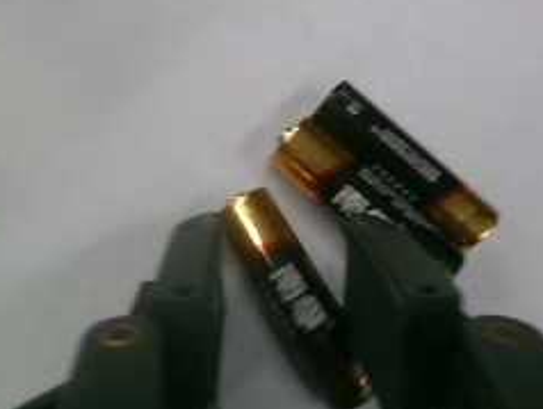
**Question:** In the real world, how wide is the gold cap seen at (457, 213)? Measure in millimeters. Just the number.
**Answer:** 14

